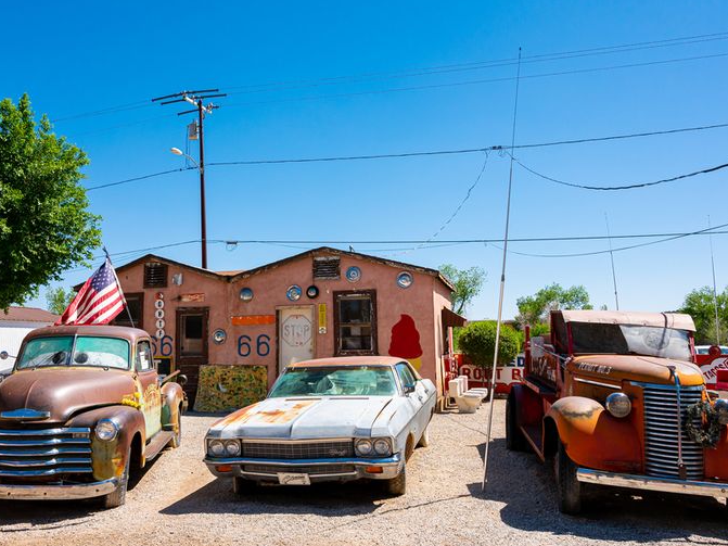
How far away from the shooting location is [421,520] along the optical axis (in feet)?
19.5

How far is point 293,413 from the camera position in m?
6.94

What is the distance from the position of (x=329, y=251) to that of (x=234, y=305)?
9.74 feet

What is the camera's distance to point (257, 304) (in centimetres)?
1594

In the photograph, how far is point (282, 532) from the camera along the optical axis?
552 centimetres

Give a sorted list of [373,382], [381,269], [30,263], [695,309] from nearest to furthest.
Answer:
[373,382] < [30,263] < [381,269] < [695,309]

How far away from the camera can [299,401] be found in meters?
7.58

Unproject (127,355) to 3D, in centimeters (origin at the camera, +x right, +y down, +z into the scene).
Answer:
(-318, 111, 789)

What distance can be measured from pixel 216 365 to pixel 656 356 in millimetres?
11130

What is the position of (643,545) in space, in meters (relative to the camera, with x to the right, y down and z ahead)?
(2.37, 2.32, 5.29)

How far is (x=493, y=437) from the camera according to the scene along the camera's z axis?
11.1 m

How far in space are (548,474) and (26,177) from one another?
9.33 meters

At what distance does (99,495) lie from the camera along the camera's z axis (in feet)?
19.6

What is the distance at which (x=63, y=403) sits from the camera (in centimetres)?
615

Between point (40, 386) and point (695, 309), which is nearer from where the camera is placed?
point (40, 386)

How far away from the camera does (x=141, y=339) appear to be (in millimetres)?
8499

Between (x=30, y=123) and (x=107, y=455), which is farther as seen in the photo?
(x=30, y=123)

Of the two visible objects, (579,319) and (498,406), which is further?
(498,406)

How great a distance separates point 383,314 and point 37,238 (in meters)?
8.14

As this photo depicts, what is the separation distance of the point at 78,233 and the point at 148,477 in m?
5.13

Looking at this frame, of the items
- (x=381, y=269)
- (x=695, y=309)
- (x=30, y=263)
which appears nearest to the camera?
(x=30, y=263)

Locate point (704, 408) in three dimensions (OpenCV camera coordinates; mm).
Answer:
(3222, 1292, 5960)

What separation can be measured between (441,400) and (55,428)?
34.4 ft
